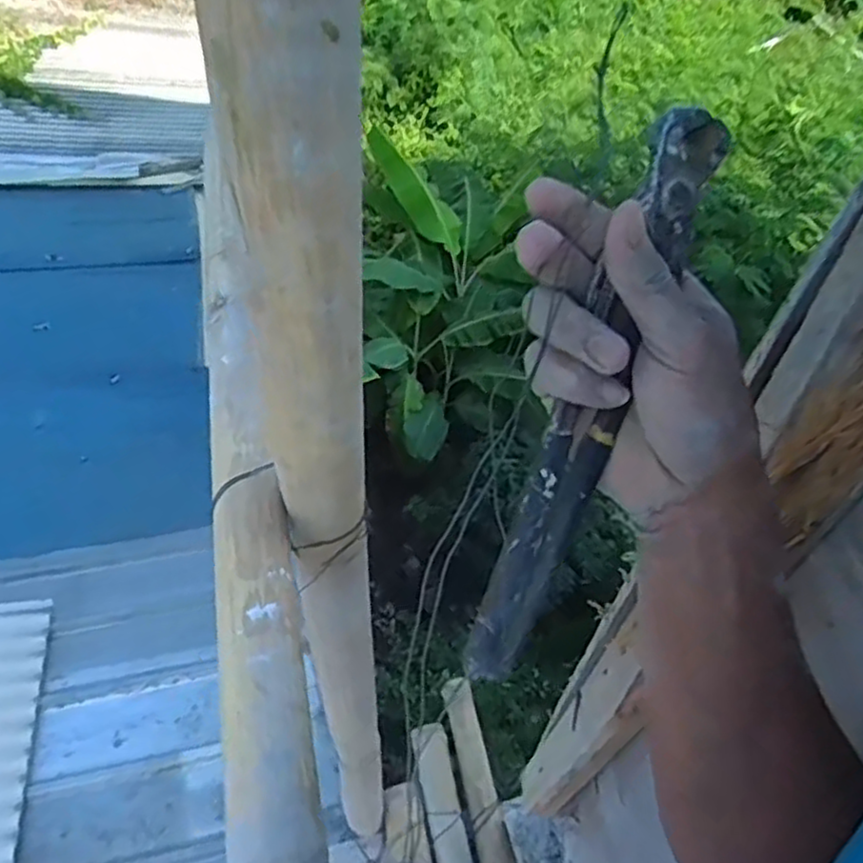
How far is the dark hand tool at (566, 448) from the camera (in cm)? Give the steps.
Edges: (703, 109), (475, 679)
Actual size parallel to the image plane ~ 23.4 cm
Size in pixels = sqrt((703 - 475)**2 + (679 - 109)**2) = 614 px
Focal length ~ 720 px
Depth = focal length * actual size / size in pixels = 720 * 23.4 / 614 = 27.4 cm
